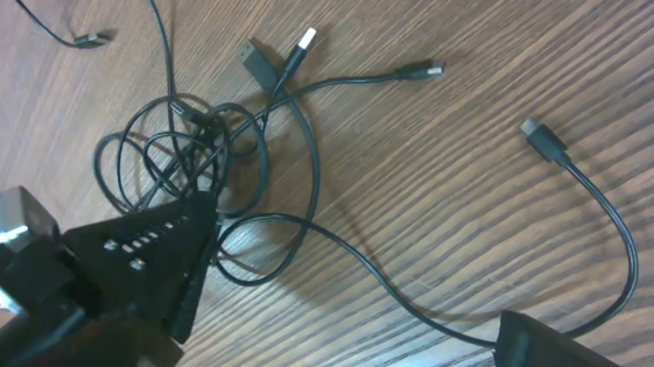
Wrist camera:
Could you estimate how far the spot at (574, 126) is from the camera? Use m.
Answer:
About 0.174 meters from the camera.
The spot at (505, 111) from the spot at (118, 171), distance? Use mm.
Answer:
Around 306 millimeters.
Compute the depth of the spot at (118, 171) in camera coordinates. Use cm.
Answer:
Roughly 32.8 centimeters from the viewpoint.
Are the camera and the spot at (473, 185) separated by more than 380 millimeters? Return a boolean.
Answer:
false
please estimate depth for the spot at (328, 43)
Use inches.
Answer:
Roughly 8.8 inches.
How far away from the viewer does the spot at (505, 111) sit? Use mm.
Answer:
186 millimeters.
